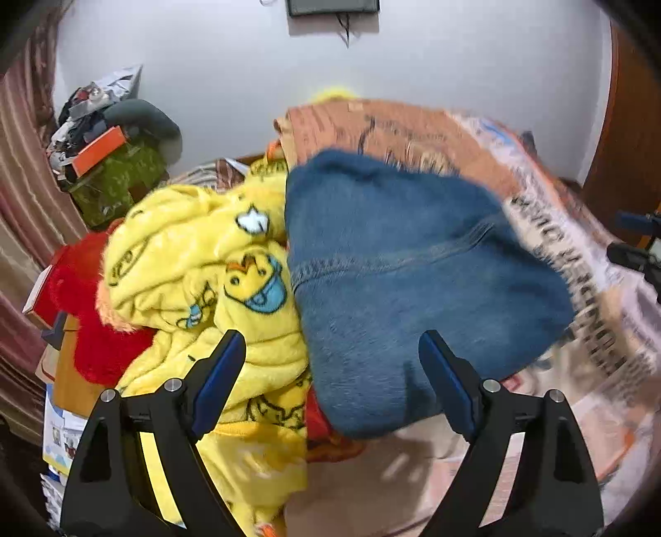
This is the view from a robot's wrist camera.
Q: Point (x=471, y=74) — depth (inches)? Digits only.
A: 35.4
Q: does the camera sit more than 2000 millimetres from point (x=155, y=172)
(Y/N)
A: N
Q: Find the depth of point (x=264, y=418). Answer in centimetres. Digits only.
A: 18.3
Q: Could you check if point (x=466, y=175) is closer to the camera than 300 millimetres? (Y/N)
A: N
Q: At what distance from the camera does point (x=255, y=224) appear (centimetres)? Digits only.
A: 27.4
